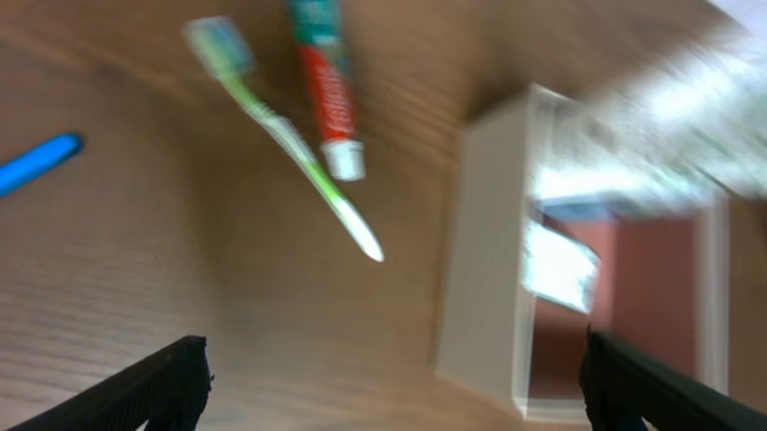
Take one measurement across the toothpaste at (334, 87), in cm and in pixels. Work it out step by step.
Actual size ≈ 2.7 cm
Edges: (311, 92), (349, 85)
Size in the image = √((349 - 311)² + (92 - 85)²) = 39 px
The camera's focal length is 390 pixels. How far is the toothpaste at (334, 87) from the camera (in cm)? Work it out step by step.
Depth = focal length × actual size / size in the image = 390 × 2.7 / 39 = 27.0 cm
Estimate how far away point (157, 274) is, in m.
0.23
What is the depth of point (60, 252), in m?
0.21
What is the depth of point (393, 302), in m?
0.29
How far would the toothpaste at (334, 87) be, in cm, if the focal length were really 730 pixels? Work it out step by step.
Depth = focal length × actual size / size in the image = 730 × 2.7 / 39 = 50.5 cm
